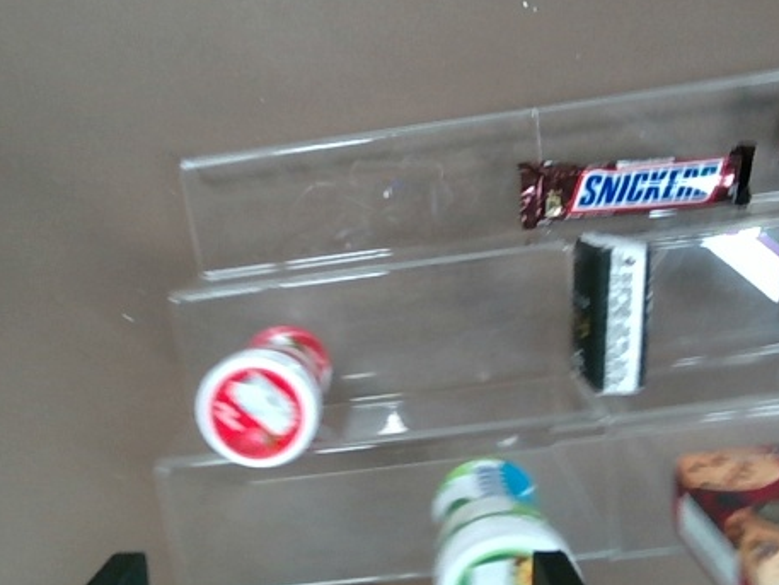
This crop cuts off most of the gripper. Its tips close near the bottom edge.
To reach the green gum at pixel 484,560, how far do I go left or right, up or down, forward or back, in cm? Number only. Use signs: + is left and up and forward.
-4.8, -4.7, 9.3
